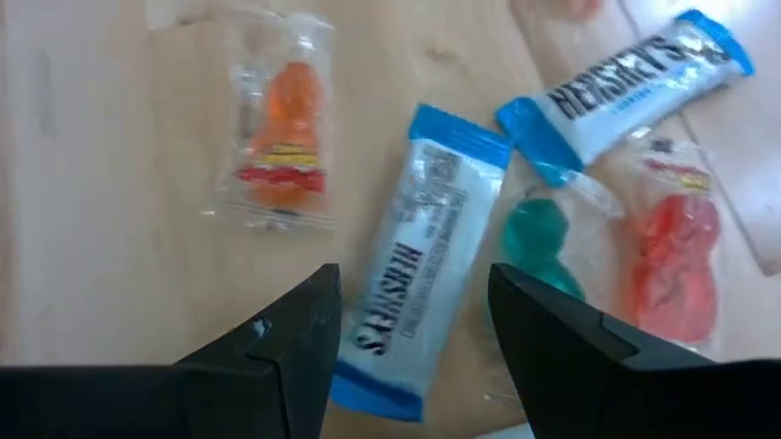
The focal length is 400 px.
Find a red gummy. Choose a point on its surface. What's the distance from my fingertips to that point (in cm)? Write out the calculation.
Where the fingertips would meet: pixel (427, 284), depth ≈ 10.9 cm
Red gummy: pixel (674, 284), depth ≈ 12.0 cm
Forward = object depth - fingertip depth = 12.0 - 10.9 = 1.1 cm
Right of the fingertips ≈ 7.6 cm
Down from the fingertips ≈ 0.2 cm
Straight-line distance = √(forward² + right² + down²) = √(1.1² + 7.6² + 0.2²) = 7.7 cm
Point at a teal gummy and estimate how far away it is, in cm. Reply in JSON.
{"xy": [538, 224], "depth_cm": 12.1}
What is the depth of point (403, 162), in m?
0.131
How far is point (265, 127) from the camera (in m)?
0.128
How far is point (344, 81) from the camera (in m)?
0.138
